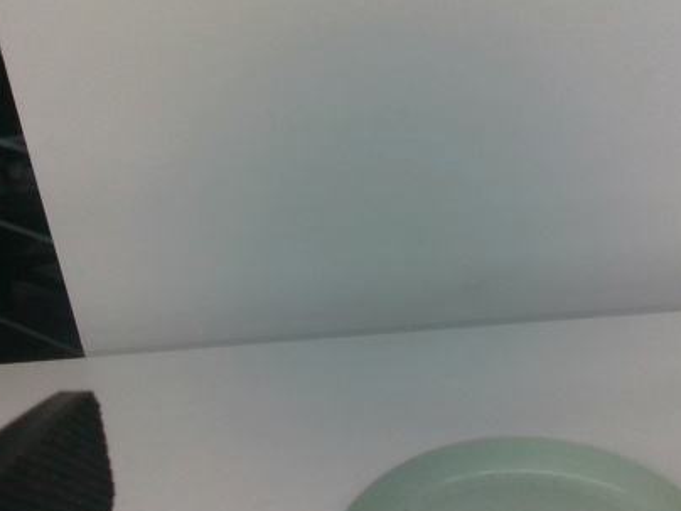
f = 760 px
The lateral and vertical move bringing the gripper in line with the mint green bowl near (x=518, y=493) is 70 millimeters to the right and 201 millimeters down.
